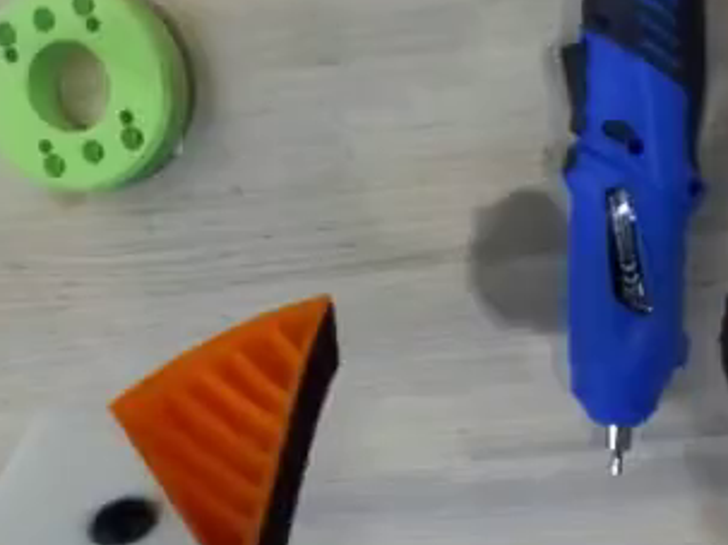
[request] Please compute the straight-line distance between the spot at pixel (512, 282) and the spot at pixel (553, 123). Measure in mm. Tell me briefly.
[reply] Roughly 70 mm.
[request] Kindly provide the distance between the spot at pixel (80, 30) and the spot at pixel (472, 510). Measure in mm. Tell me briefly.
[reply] My estimate is 266 mm.
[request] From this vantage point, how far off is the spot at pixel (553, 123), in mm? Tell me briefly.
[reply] It's about 362 mm away.
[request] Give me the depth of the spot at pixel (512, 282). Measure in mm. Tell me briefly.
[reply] Roughly 377 mm.
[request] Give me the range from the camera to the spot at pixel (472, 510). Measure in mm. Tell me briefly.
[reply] 397 mm, roughly.
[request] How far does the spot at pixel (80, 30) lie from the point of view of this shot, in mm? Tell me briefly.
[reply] 392 mm, roughly.
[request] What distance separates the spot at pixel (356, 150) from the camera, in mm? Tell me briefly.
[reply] The camera is 388 mm from the spot at pixel (356, 150).
